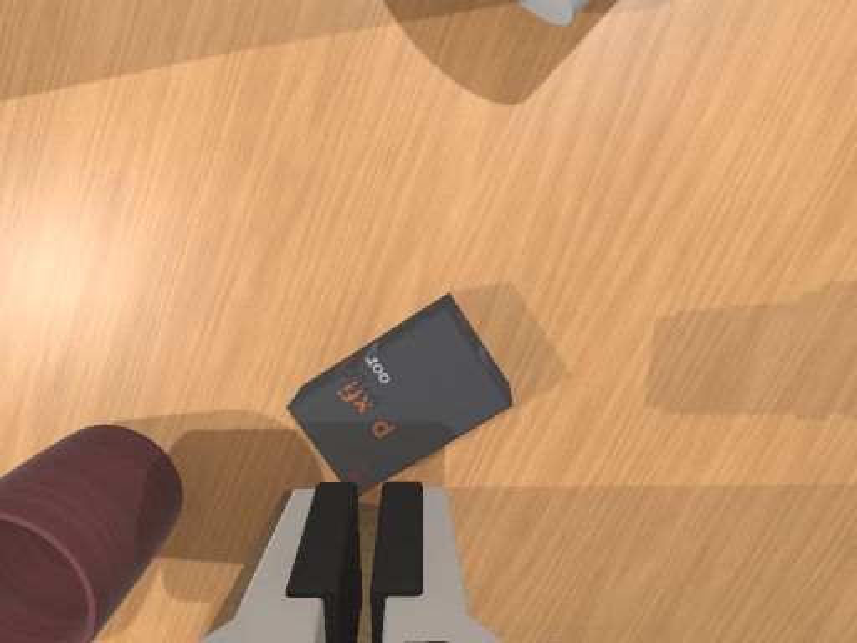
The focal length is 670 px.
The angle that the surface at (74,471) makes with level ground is 89 deg.
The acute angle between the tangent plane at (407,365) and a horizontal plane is 0 deg.
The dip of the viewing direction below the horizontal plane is 76 deg.
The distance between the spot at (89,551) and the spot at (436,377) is 0.094 m.
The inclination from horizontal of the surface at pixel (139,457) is 87 deg.
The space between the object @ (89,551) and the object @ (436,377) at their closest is 0.048 m.
